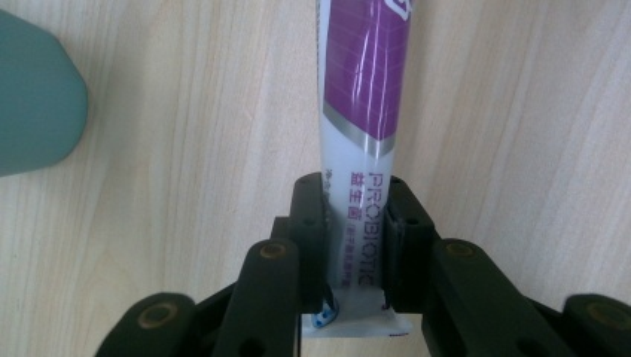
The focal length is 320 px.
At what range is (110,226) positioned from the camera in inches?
6.43

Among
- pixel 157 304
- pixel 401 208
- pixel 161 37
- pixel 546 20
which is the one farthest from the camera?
pixel 161 37

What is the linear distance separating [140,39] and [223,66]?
4.3 centimetres

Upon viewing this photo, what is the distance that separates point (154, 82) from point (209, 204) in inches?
2.47

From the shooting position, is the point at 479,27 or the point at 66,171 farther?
the point at 66,171

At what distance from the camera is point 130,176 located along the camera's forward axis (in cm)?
15.8

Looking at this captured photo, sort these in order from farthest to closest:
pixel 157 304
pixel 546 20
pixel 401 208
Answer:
pixel 546 20 > pixel 401 208 > pixel 157 304

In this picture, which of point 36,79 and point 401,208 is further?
point 36,79

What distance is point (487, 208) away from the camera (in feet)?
0.44

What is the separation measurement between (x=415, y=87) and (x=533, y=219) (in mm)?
74

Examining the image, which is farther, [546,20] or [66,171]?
[66,171]

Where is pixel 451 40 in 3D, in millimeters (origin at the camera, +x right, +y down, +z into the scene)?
(56, -55, 130)

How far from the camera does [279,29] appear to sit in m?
0.14

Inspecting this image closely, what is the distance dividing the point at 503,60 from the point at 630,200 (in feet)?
0.24

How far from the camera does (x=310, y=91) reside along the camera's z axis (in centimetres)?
14.1

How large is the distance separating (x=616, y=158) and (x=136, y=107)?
0.681 feet

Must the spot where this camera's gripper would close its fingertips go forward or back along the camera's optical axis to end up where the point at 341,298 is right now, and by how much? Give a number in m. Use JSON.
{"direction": "back", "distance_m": 0.024}

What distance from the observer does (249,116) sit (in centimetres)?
14.6

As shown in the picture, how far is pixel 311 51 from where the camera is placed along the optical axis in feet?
0.46

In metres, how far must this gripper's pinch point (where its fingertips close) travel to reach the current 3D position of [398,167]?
0.04

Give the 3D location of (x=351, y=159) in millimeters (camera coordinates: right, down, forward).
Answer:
(10, -5, 81)

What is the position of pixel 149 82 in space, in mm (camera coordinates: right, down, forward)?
(-77, -45, 151)

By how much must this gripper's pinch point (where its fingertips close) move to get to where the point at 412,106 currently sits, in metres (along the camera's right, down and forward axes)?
(0.031, -0.037, 0.022)

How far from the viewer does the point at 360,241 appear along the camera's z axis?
0.282 ft

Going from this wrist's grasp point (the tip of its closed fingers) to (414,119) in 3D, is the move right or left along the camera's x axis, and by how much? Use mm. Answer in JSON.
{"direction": "right", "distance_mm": 31}

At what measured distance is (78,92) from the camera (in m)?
0.15

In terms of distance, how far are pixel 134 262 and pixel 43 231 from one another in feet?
0.18
